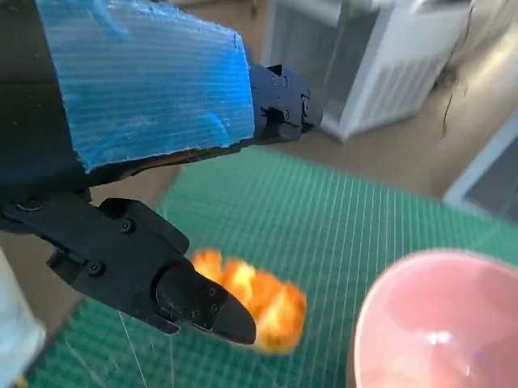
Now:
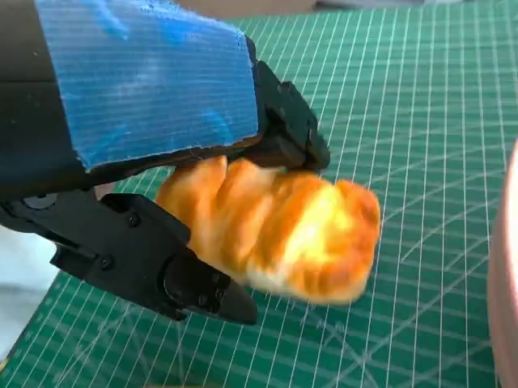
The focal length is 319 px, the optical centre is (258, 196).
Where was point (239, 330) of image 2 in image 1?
[213, 369]
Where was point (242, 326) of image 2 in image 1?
[215, 367]
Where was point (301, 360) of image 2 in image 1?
out of view
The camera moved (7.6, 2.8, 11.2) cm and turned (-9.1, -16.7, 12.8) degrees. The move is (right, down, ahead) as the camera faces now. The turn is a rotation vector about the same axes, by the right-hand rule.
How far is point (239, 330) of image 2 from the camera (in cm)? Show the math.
Same point in image 1: (213, 369)
Lens distortion: small
Without the rotation = (213, 369) rotated by (9.1, 16.7, -12.8) degrees = (338, 306)
Disparity in x = 338 − 239 = 99 px
Pixels from centre = 338 − 258 = 80 px
Depth = (focal length × move right − pixels from centre × move ahead) / disparity = (319 × 7.6 − 80 × 11.2) / 99 = (2424.4 − 896) / 99 = 1528.4 / 99 = 15.4 cm
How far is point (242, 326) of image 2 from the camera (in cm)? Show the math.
Same point in image 1: (215, 367)
Lens distortion: small
Without the rotation = (215, 367) rotated by (9.1, 16.7, -12.8) degrees = (340, 304)
Disparity in x = 340 − 242 = 98 px
Pixels from centre = 340 − 258 = 82 px
Depth = (focal length × move right − pixels from centre × move ahead) / disparity = (319 × 7.6 − 82 × 11.2) / 98 = (2424.4 − 918.4) / 98 = 1506 / 98 = 15.4 cm
